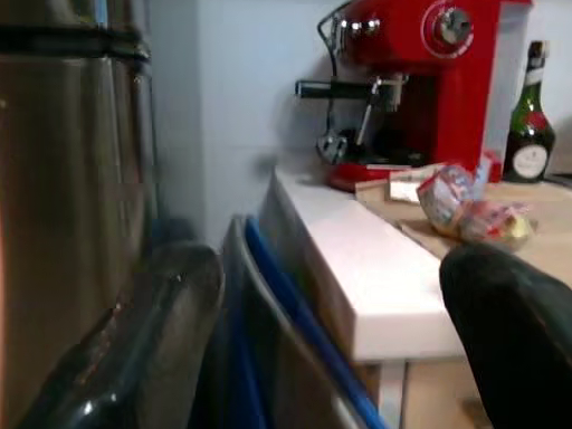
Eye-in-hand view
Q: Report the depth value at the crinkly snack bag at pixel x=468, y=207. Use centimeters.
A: 40.8
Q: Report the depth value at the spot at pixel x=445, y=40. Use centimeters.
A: 58.8
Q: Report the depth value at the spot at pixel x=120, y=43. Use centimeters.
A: 22.4
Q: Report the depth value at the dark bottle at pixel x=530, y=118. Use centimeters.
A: 76.0
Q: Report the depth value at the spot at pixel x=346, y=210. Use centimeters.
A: 55.6
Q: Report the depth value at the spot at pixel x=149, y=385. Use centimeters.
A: 6.2
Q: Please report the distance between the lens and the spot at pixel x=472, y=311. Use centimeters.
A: 8.8
